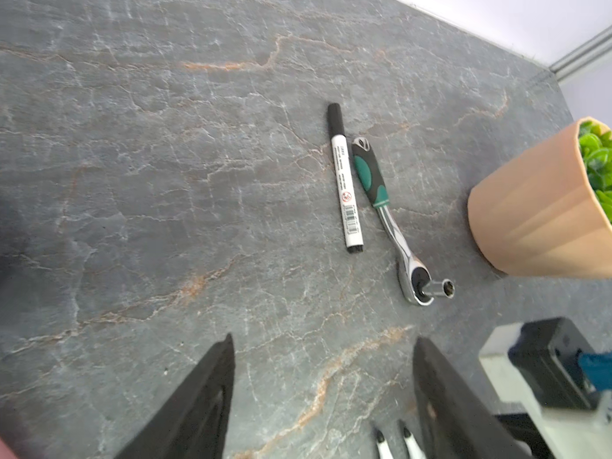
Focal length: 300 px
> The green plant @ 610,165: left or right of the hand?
Right.
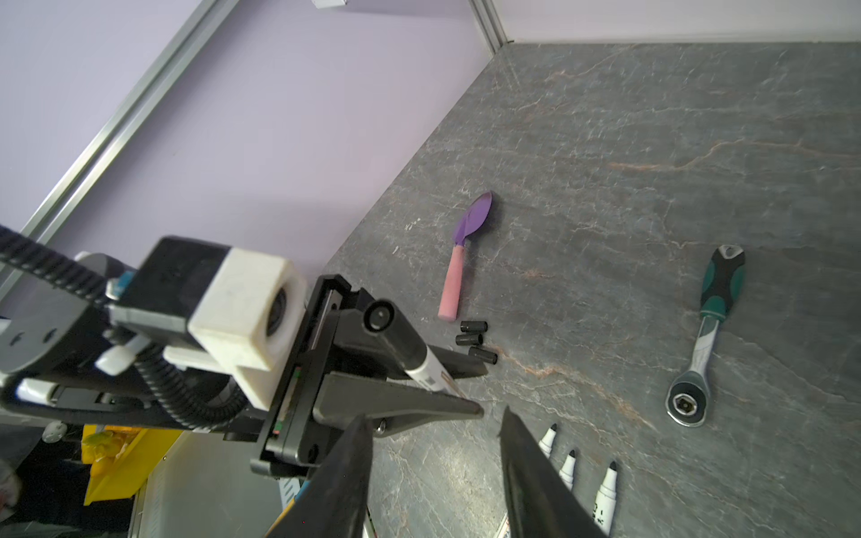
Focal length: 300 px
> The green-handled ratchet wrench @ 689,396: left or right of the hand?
Right.
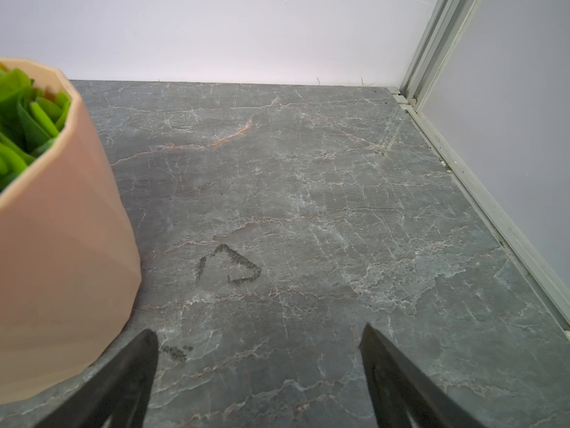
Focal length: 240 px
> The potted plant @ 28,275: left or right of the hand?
Left.
